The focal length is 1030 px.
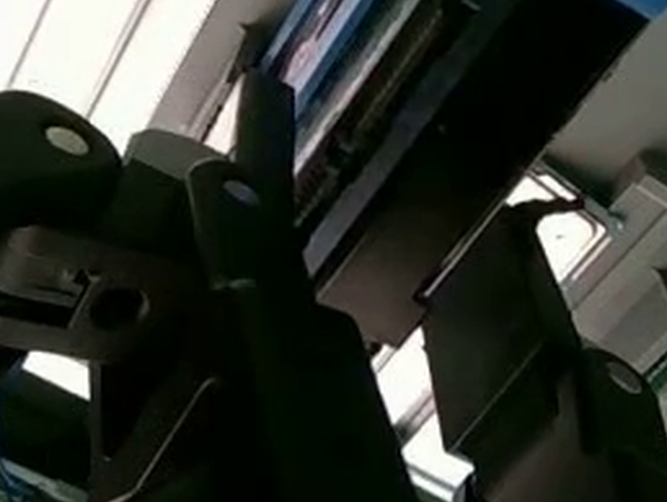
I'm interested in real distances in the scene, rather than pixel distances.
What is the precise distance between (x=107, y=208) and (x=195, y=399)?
1.01 inches

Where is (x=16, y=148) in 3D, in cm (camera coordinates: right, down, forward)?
(-3.1, -1.0, 10.0)

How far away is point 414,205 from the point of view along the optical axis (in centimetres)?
13.1

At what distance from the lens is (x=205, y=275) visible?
0.101 meters

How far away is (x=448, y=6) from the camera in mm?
121

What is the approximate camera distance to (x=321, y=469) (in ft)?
0.257

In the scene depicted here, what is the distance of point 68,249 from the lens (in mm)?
101

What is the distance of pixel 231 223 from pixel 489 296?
45 millimetres

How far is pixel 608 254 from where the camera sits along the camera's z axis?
0.953 feet

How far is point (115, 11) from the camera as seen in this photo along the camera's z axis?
0.279 metres

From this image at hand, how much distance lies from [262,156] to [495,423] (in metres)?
0.043

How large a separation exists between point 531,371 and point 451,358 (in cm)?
1.9

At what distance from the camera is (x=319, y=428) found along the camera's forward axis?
0.083 meters

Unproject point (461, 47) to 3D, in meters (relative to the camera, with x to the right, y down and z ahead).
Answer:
(0.015, -0.024, 0.121)

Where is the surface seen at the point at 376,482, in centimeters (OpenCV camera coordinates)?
(0.3, 1.8, 8.0)

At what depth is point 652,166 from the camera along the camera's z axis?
28.4cm

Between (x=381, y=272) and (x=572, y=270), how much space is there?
0.547ft
